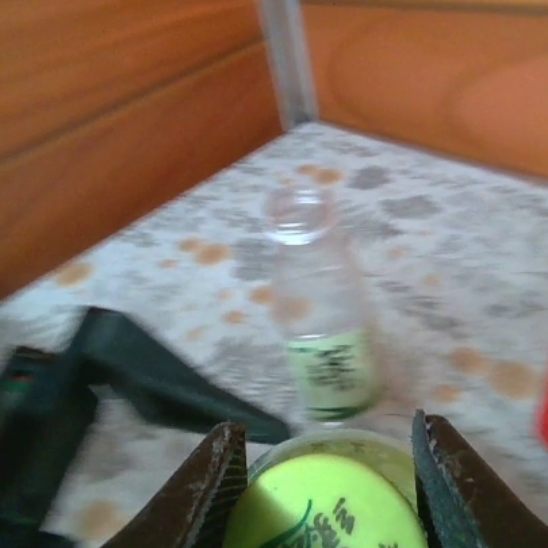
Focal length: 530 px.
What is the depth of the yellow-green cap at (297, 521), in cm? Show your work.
Physical span: about 2.8 cm
Edges: (229, 521), (418, 521)
Span in the image = 418 - 229 = 189 px
Depth = focal length * physical span / span in the image = 530 * 2.8 / 189 = 7.9 cm
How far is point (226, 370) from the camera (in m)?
0.477
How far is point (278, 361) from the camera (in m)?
0.474
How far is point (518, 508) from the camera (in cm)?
6.1
